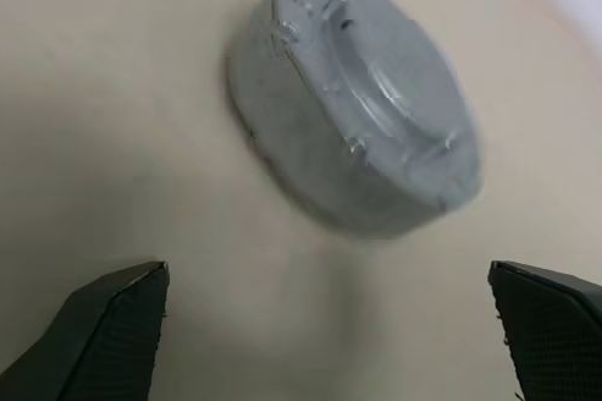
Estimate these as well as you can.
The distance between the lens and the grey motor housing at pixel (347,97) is 12.4 centimeters.
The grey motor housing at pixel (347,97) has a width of 8.1 centimeters.
